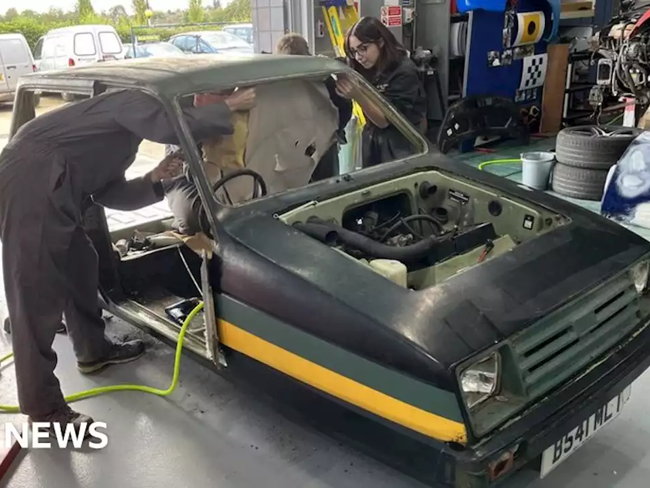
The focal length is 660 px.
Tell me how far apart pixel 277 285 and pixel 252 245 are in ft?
0.72

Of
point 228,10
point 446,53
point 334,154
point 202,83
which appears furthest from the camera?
point 228,10

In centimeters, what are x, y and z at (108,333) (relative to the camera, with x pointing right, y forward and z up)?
(-122, 363, -50)

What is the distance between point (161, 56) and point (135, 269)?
1.10 metres

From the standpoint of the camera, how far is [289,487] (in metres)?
2.39

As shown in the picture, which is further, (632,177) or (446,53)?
(446,53)

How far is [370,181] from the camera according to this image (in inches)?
112

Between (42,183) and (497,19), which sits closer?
(42,183)

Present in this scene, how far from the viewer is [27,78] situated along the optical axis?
3273 millimetres

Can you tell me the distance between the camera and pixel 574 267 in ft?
7.48

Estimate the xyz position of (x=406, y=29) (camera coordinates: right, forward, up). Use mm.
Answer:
(847, 6901, 2234)

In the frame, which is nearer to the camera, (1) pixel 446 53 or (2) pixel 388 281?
(2) pixel 388 281

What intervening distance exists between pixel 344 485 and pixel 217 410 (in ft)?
2.40

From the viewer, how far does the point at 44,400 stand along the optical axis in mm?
2636

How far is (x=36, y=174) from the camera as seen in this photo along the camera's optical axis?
2.49 meters

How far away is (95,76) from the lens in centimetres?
283

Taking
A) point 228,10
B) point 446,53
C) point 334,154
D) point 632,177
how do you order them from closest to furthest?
point 334,154 < point 632,177 < point 446,53 < point 228,10

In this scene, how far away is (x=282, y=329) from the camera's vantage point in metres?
2.19

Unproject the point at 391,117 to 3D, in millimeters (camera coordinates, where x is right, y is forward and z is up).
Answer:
(321, 3235, 618)

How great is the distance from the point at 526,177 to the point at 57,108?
166 inches

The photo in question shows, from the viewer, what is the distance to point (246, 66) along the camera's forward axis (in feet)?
9.28

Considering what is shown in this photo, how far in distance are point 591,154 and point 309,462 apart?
12.5ft

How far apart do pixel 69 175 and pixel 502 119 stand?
5.63 meters
